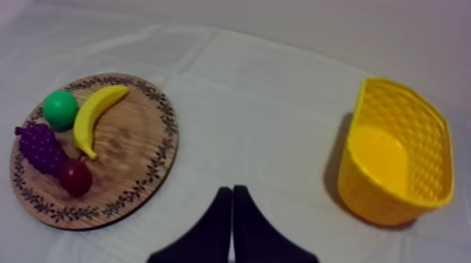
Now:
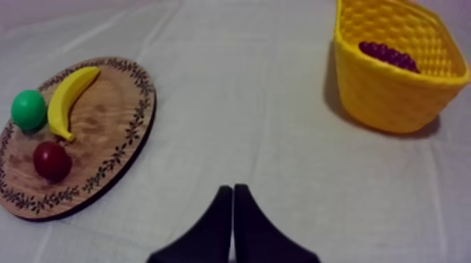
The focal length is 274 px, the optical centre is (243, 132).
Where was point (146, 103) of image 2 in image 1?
[169, 144]
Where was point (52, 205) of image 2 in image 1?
[71, 219]
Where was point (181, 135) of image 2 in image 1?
[196, 184]
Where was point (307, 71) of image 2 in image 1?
[317, 145]
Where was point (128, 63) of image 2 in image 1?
[156, 92]
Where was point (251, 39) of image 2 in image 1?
[275, 96]
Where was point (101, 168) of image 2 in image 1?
[121, 197]
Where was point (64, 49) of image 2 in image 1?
[95, 48]
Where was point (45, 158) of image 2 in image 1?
[70, 175]
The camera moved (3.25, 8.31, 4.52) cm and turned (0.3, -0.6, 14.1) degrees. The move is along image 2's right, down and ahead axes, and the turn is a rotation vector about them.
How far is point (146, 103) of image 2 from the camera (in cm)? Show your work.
Same point in image 1: (169, 144)
Lens distortion: too large to triangulate
Depth by eye ≈ 34.4 cm
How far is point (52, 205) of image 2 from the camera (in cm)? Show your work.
Same point in image 1: (71, 219)
Lens distortion: too large to triangulate
Depth by eye ≈ 25.2 cm
